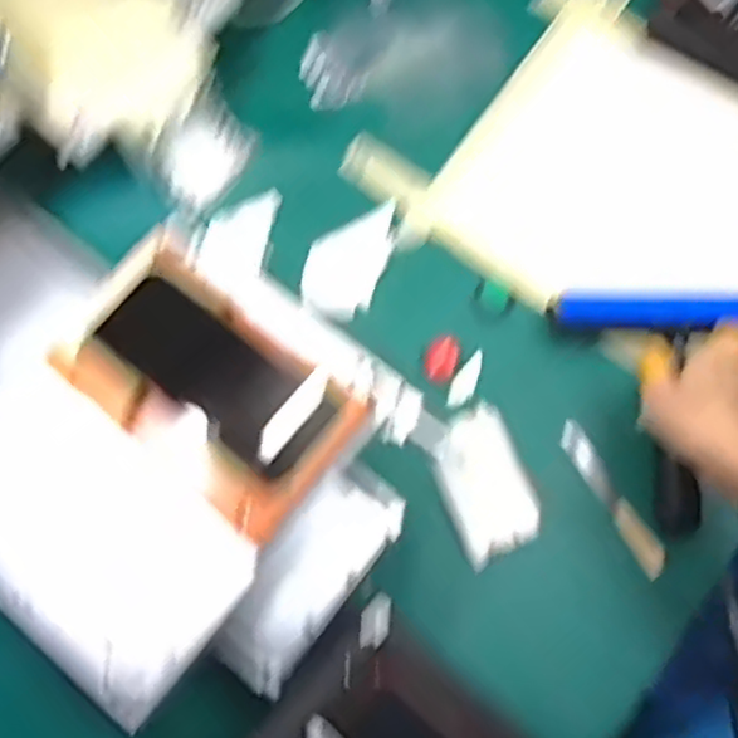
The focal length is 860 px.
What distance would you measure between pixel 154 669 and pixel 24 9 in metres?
0.470

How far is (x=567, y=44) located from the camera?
75.3 centimetres

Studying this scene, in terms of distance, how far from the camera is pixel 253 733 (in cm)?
52.8

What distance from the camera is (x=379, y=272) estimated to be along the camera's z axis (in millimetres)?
673

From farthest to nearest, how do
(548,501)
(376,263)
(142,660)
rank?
(376,263)
(548,501)
(142,660)

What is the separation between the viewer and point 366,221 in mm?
667

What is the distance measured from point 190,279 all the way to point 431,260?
207mm

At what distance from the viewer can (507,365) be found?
2.120 ft

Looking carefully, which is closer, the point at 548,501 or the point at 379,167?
the point at 548,501

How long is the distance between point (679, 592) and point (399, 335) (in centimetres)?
27.1

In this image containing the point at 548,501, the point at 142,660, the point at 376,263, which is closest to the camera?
the point at 142,660

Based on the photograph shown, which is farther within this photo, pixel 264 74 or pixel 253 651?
pixel 264 74

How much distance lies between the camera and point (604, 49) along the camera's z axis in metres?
0.741

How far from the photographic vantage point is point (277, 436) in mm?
1077

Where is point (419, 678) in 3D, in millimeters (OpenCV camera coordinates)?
(31, 190, 530)

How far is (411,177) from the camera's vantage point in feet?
2.289

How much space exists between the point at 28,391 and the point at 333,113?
1.097 feet

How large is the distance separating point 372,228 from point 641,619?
0.346 metres

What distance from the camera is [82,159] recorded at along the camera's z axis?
614 mm

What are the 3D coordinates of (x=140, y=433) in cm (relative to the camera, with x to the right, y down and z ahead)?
(-14.0, 3.9, 52.5)

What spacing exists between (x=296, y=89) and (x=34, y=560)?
431 mm

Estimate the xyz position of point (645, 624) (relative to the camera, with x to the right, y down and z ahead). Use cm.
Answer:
(18.8, 17.3, 58.2)
